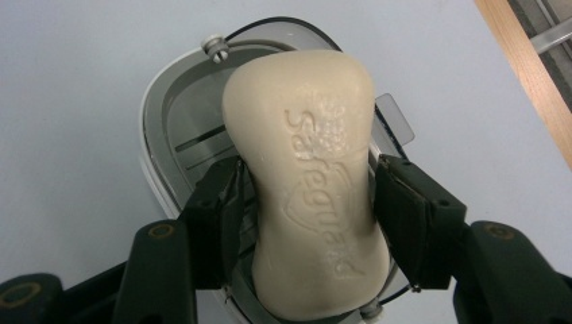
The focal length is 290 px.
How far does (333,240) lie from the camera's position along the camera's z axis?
8.7cm

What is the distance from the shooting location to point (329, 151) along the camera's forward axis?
0.08 m

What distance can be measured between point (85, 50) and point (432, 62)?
8.23 inches

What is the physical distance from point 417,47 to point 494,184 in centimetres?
10.6

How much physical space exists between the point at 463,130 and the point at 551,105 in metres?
0.11

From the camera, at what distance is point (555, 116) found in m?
0.24

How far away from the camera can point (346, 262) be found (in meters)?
0.09

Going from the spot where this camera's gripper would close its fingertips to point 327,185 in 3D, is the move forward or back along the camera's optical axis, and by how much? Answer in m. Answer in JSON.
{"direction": "back", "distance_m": 0.029}

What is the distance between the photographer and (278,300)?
9.0cm

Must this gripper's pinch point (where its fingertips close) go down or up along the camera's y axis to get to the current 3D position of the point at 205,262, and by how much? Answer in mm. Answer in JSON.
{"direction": "down", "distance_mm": 18}

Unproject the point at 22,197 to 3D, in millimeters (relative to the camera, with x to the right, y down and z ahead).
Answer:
(-122, 17, 135)

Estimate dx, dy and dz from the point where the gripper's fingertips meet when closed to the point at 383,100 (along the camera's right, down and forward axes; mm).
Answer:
(53, -45, 73)

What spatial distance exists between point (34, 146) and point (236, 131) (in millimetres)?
119

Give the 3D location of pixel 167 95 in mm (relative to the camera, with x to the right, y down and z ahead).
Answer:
(-43, -24, 108)

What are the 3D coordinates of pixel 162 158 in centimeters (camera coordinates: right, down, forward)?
(-4.1, -0.1, 9.8)

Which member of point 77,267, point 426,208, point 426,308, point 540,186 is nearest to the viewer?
point 426,208

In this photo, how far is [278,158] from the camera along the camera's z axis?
81 millimetres

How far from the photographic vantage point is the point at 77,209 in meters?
0.14

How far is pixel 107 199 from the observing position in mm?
142

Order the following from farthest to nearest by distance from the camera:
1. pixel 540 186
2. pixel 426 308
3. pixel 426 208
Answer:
1. pixel 540 186
2. pixel 426 308
3. pixel 426 208

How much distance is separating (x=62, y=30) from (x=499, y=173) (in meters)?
0.28

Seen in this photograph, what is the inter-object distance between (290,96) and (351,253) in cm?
4.9

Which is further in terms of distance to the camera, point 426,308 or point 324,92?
point 426,308

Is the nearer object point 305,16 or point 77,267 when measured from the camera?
point 77,267

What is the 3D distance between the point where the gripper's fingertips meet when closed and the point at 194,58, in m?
0.06

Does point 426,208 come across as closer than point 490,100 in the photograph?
Yes

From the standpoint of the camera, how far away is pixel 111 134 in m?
0.15
